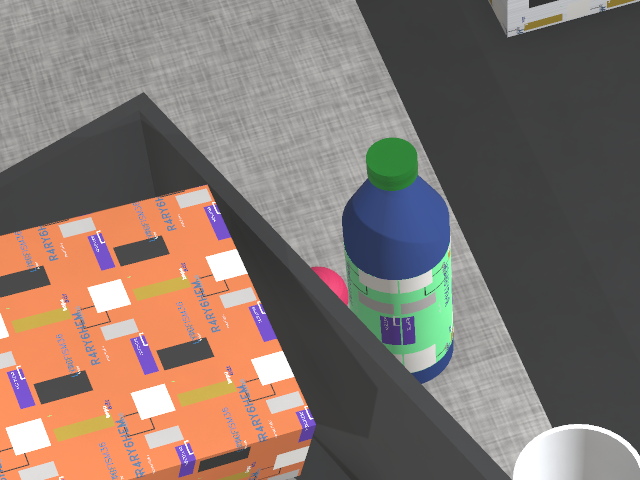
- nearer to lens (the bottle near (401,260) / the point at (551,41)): the bottle near (401,260)
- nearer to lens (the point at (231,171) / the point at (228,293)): the point at (228,293)
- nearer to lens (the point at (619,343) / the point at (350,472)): the point at (350,472)
